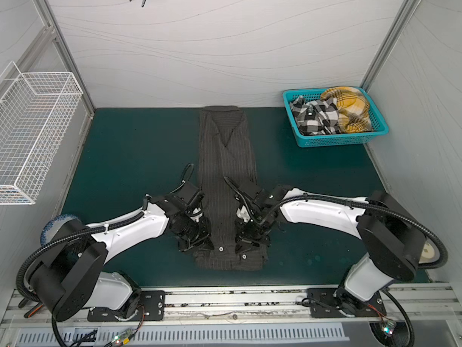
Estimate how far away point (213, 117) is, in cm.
119.1
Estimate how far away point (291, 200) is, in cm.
59.3
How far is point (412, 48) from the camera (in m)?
0.934
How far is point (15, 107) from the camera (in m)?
0.756
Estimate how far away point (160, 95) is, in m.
1.229
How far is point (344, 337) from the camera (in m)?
0.711
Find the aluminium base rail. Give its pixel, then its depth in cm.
(205, 306), 76.3 cm
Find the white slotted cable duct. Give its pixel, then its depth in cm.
(105, 336), 70.7 cm
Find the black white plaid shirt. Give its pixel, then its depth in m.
(313, 118), 1.082 m
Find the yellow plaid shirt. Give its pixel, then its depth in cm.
(354, 114), 108.2 cm
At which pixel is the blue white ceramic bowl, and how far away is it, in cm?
(56, 221), 86.2 cm
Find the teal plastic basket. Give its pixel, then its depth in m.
(379, 127), 1.067 m
